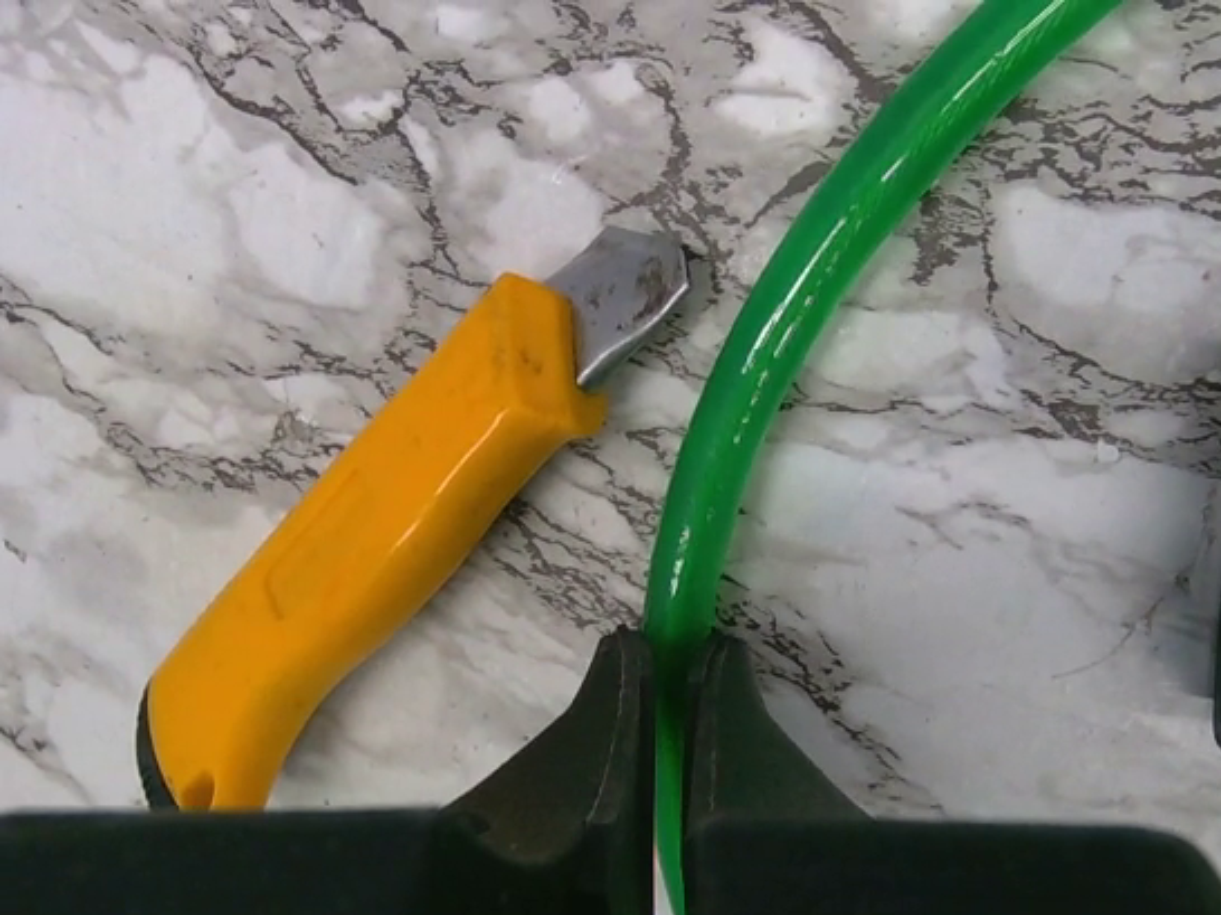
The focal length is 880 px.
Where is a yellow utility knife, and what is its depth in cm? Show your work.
Pixel: (410, 497)
Opposite edges: (341, 457), (459, 563)
Apparent size = sqrt((459 - 341)^2 + (563 - 457)^2) = 159 px
Real size: about 2.7 cm
Depth = focal length * real size / apparent size = 880 * 2.7 / 159 = 14.9 cm
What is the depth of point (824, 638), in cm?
14.8
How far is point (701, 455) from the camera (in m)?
0.13
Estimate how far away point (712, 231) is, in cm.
13.7
